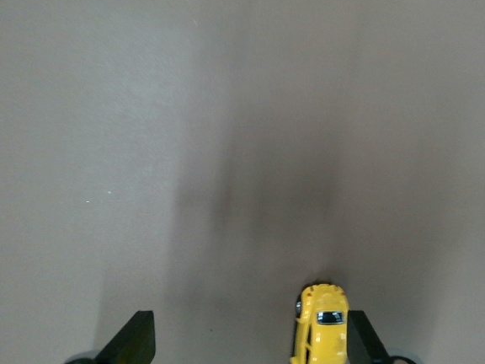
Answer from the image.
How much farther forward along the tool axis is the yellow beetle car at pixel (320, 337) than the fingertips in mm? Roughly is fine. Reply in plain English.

Depth-wise, along the approach, the yellow beetle car at pixel (320, 337) lies in front of the fingers by 111mm.

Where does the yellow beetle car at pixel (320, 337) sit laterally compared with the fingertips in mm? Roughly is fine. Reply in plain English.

I need to move sideways to line up with the yellow beetle car at pixel (320, 337), and the move is 52mm to the right.

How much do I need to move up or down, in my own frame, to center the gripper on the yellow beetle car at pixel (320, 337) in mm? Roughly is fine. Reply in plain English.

Aligning the fingers with the yellow beetle car at pixel (320, 337), as seen in the wrist camera, takes a vertical move of 72mm down.

